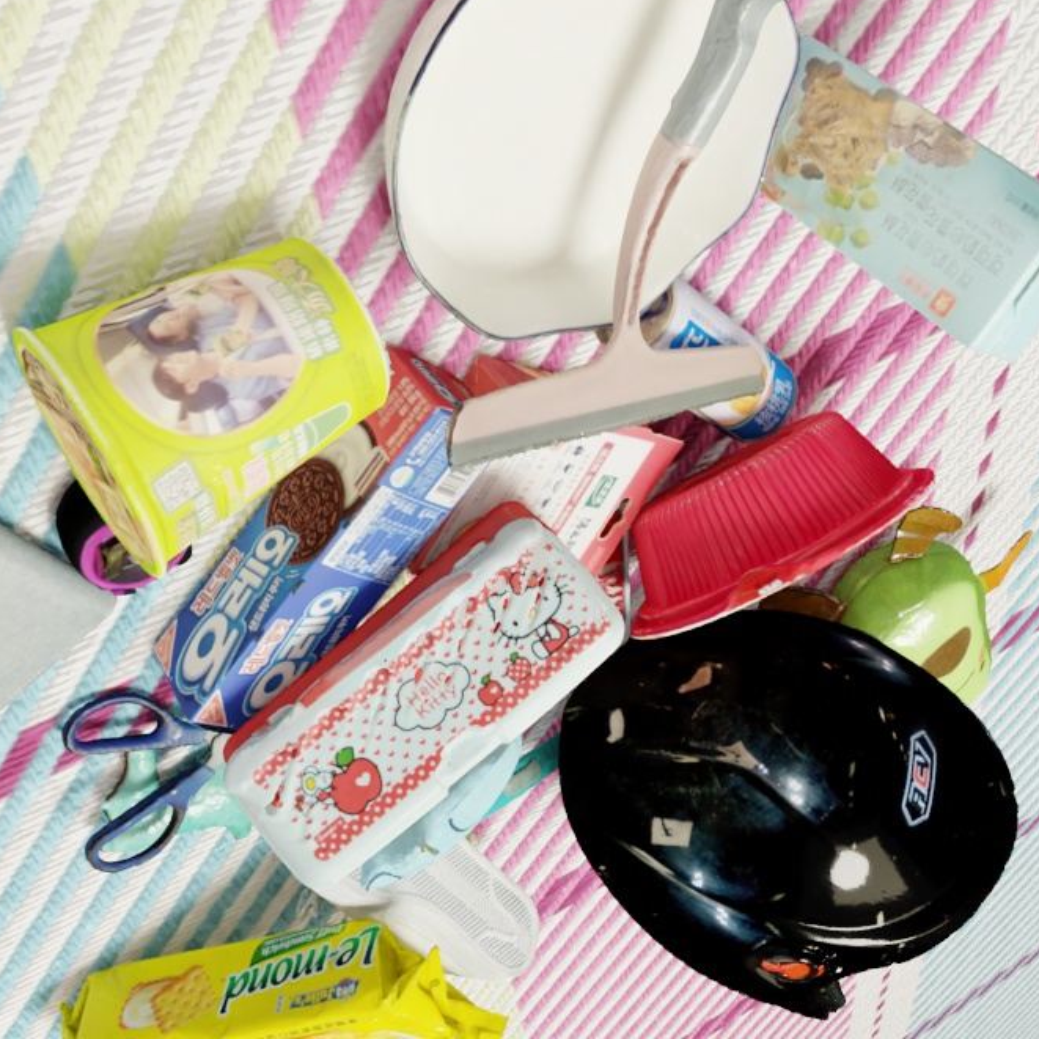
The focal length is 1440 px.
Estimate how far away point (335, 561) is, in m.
0.682
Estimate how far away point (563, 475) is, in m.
0.749
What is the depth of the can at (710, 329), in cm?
76.9
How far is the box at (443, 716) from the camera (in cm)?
70.7
